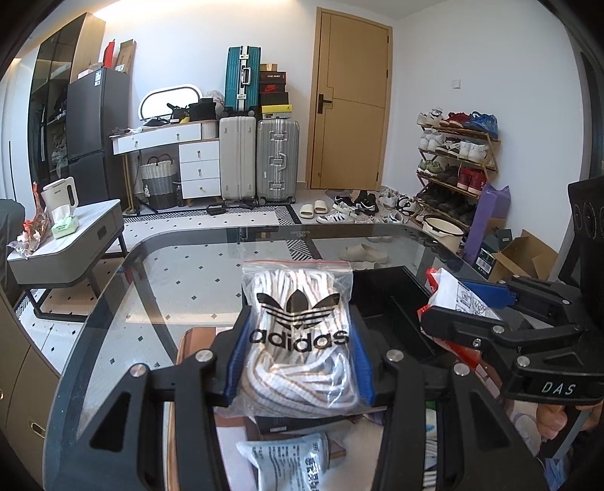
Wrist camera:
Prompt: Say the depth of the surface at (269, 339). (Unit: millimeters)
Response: 96 mm

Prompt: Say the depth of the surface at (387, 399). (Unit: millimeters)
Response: 64 mm

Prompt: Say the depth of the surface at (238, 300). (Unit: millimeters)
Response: 298 mm

